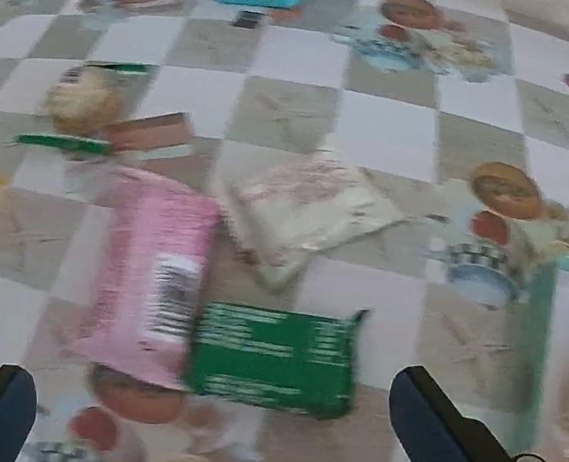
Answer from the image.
Compare the depth of the surface at <474, 237> and the surface at <492, 124>; which is closer to the camera? Format: JSON -> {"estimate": "surface at <474, 237>"}
What's the distance to the surface at <556, 316> from the camera position in cm? No need to be exact. Format: JSON -> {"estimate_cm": 22}
What's the camera's distance to the surface at <360, 173> in cm? No need to be exact. Format: JSON -> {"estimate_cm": 27}
Given the surface at <421, 176> and the surface at <255, 376>, return the one closer to the camera. Format: JSON -> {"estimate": "surface at <255, 376>"}
What is the direct line distance between the surface at <474, 237> and the surface at <492, 124> in cm? No need to be exact. Format: JSON -> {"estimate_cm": 9}
How distant is the surface at <255, 376> from the surface at <49, 345> in cm? No need to be exact. Format: JSON -> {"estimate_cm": 12}
